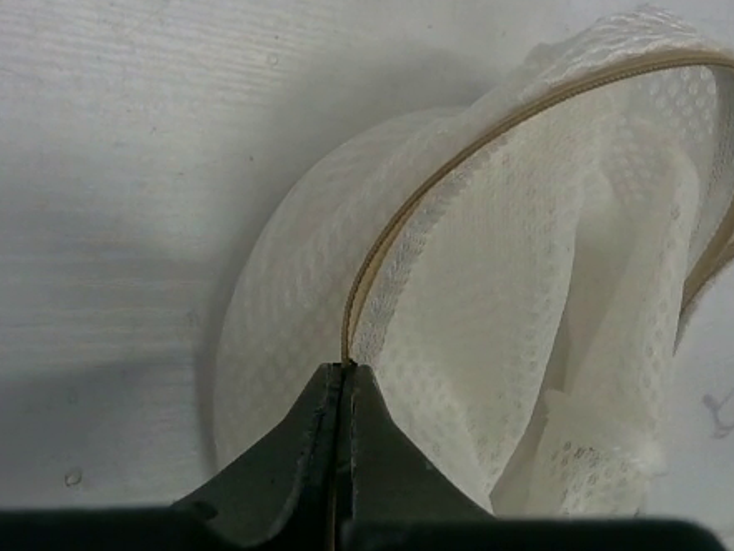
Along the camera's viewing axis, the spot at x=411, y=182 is 6.0 inches out.
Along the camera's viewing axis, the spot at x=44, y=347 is 5.9 inches out.
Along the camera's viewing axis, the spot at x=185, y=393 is 6.7 inches out.
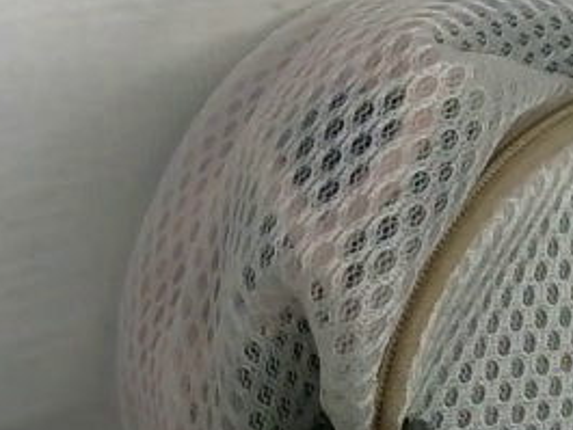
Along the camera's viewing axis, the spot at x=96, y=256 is 7.2 inches out.
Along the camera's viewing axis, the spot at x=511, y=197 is 5.7 inches out.
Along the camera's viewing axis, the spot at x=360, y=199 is 5.2 inches out.
